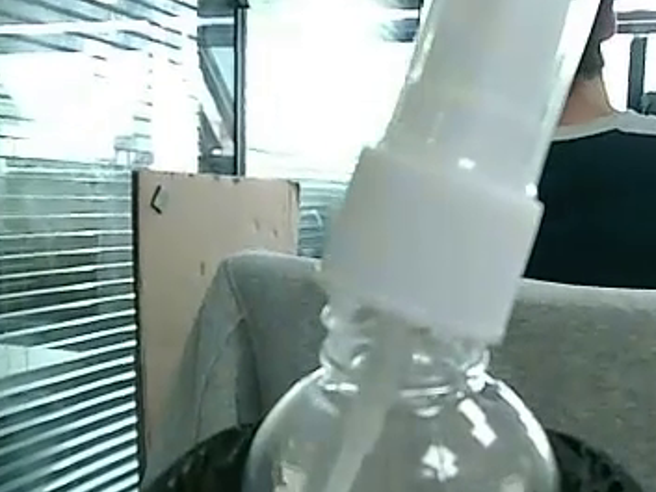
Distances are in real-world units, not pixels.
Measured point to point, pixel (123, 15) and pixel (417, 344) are 149.8 cm apart.
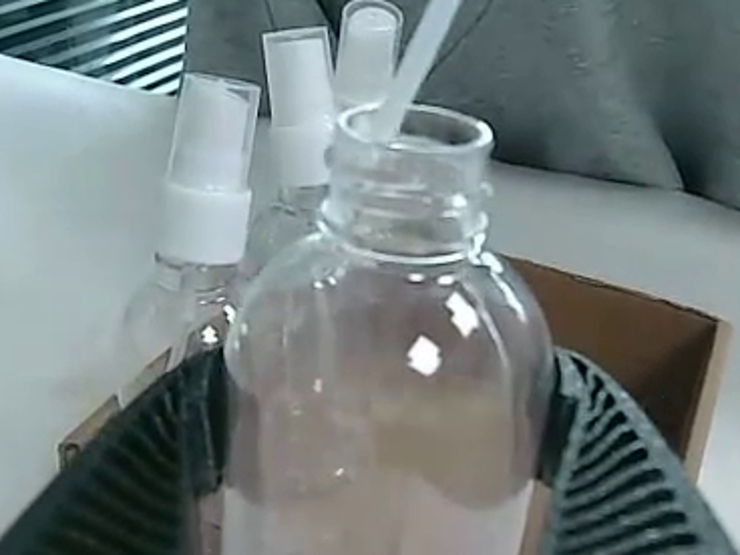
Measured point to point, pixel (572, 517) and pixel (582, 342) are 24.4 cm apart.
